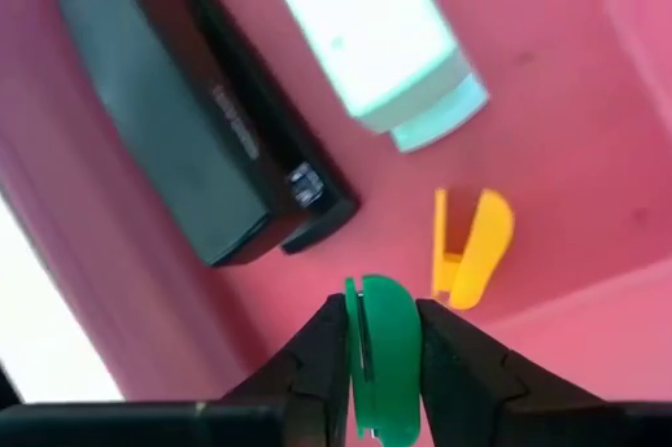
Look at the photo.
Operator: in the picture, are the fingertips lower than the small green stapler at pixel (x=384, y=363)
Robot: no
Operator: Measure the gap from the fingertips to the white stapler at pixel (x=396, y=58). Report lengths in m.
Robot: ~0.061 m
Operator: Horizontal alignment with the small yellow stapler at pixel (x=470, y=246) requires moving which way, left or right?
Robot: right
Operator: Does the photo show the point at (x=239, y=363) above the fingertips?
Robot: no
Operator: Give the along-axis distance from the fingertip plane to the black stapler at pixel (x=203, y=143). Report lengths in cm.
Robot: ~1.8 cm
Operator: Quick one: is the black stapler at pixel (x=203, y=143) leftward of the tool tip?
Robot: yes
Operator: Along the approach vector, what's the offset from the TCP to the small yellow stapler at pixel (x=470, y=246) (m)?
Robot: ~0.030 m
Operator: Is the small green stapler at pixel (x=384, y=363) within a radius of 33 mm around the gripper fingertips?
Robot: yes
